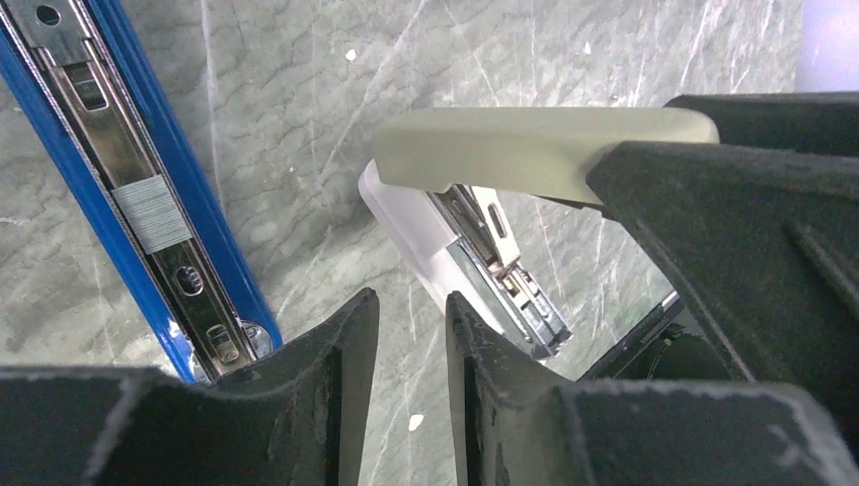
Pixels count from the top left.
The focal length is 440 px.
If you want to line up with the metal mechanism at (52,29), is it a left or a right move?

left

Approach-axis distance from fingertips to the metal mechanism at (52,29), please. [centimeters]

1.8

